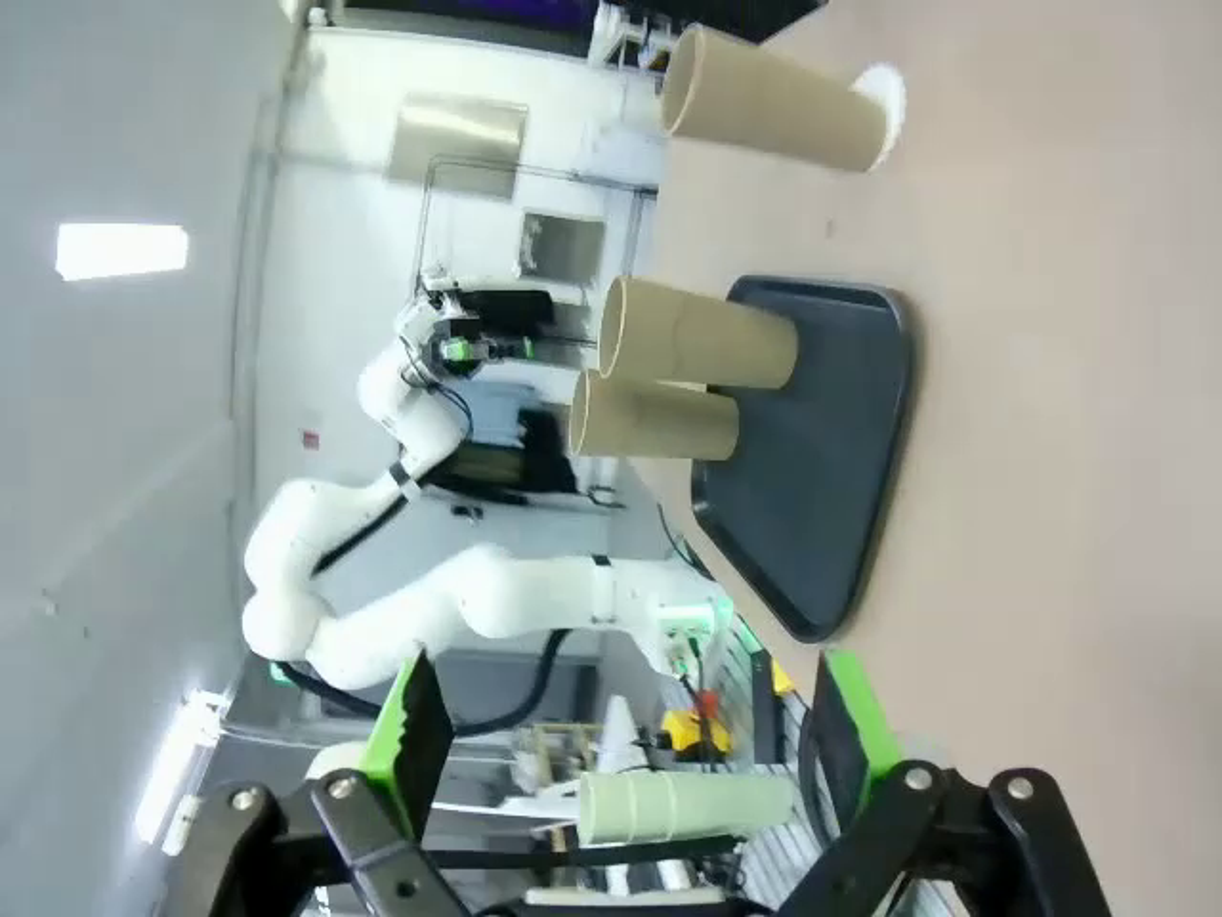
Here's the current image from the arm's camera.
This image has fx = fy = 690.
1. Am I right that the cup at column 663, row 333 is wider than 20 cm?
No
